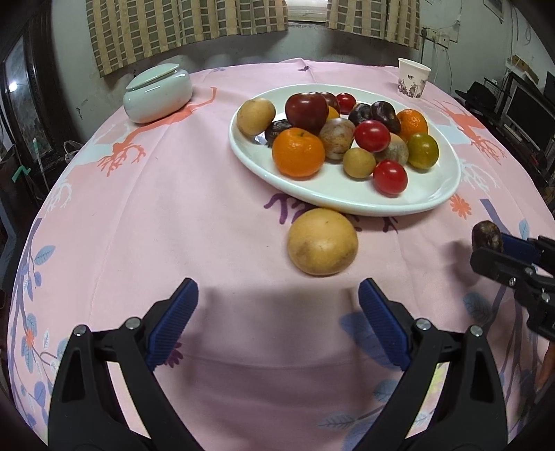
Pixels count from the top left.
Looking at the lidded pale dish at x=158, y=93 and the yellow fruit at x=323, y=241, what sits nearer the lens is the yellow fruit.
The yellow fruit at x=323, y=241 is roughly 4.5 cm across.
